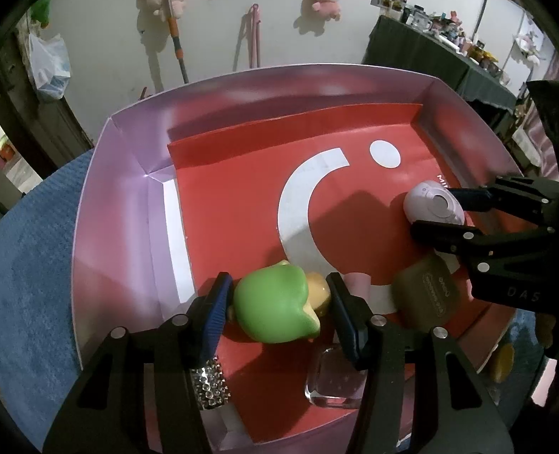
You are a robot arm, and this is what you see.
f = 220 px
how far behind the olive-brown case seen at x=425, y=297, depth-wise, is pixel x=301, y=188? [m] 0.051 m
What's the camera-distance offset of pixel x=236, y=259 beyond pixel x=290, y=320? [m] 0.051 m
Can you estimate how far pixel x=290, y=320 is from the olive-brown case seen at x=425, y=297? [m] 0.087 m
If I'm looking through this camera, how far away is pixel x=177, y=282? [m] 0.126 m
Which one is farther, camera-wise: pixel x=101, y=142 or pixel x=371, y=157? pixel x=371, y=157
